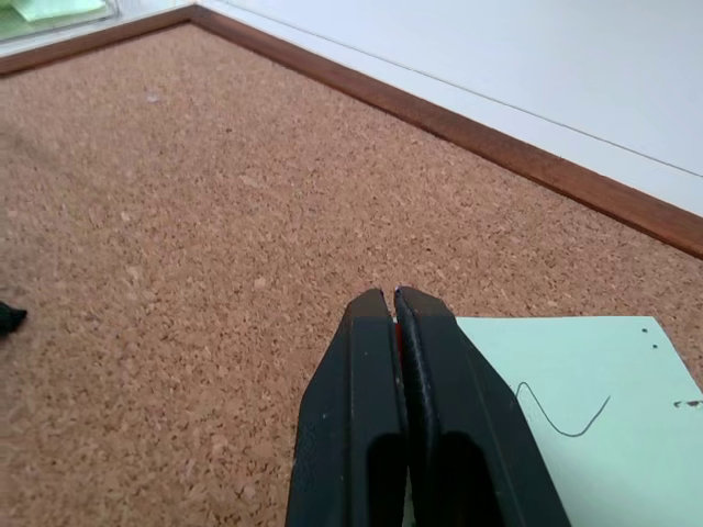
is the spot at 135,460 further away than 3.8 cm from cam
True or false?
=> True
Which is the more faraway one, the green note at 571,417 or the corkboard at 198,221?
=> Probably the corkboard.
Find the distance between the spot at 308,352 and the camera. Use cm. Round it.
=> The spot at 308,352 sits about 10 cm away.
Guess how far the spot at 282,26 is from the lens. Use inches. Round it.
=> Approximately 11 in.
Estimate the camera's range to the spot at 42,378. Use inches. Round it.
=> Estimated at 4 in.
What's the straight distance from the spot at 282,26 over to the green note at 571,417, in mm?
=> Looks like 277 mm.
